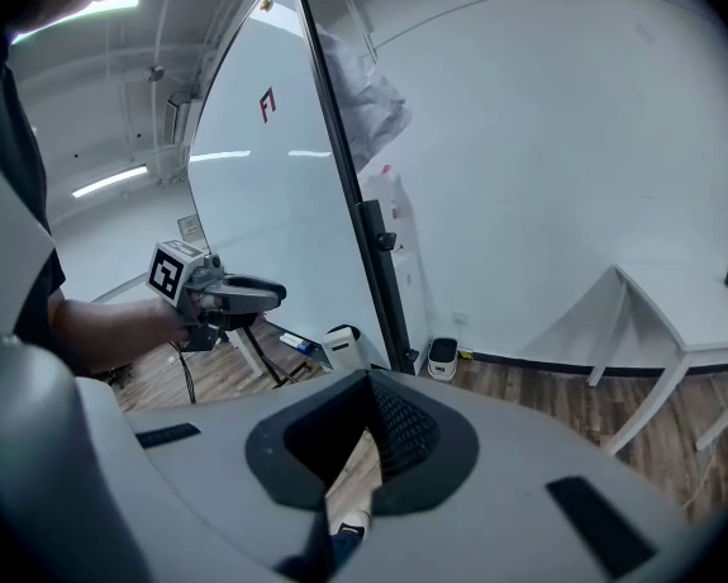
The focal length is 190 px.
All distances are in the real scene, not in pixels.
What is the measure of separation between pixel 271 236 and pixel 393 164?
94.3cm

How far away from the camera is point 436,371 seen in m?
1.239

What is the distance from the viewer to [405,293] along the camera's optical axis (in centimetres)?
114.2

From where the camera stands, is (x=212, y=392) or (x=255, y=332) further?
(x=255, y=332)

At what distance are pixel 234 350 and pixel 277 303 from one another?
2.734 meters

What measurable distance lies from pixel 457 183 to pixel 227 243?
114.7cm

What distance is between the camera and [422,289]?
130.2 centimetres

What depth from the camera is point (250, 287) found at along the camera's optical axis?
284mm

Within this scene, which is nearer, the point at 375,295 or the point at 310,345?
the point at 375,295

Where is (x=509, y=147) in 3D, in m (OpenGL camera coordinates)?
(0.687, 0.667, -0.623)

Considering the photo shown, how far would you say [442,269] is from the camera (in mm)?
1147

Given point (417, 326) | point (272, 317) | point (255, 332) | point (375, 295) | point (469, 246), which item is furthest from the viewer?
point (255, 332)

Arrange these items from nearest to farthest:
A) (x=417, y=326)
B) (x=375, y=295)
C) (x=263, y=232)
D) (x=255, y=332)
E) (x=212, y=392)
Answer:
(x=375, y=295)
(x=263, y=232)
(x=417, y=326)
(x=212, y=392)
(x=255, y=332)

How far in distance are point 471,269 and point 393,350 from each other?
942 mm

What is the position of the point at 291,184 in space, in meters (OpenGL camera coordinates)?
(-0.131, 0.191, -0.302)

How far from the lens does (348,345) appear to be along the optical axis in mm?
348

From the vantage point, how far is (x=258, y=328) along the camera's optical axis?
2.768m

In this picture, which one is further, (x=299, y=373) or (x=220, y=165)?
(x=299, y=373)

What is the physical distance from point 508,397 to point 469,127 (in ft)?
5.085

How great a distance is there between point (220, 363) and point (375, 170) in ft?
8.966

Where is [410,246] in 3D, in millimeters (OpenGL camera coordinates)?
(306, 292, -1202)

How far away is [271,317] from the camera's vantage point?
0.698 metres

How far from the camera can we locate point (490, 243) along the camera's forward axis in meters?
0.903
